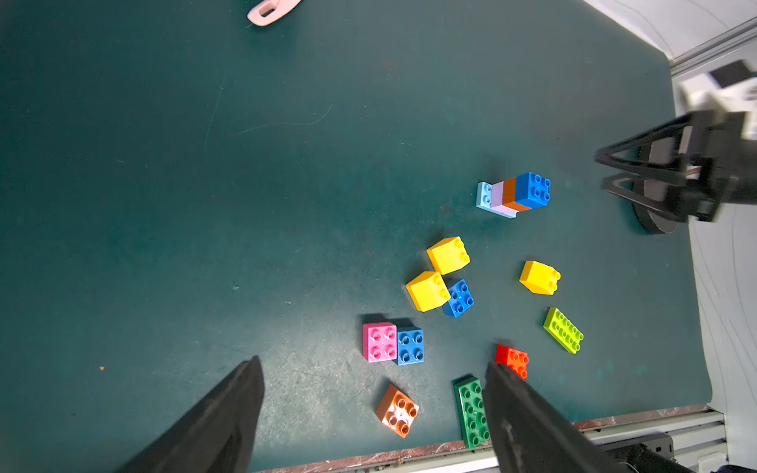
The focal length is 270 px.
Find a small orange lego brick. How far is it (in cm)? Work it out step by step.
Location: (398, 409)
Endpoints: (381, 400), (412, 422)
Size in the image = sqrt((412 - 381)**2 + (422 - 400)**2) = 38 px
Physical size ~ 3.8 cm
Depth = focal length * physical size / size in the image = 270 * 3.8 / 38 = 27.0 cm
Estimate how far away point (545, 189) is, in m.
0.318
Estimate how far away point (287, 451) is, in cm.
24.2
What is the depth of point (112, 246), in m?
0.215
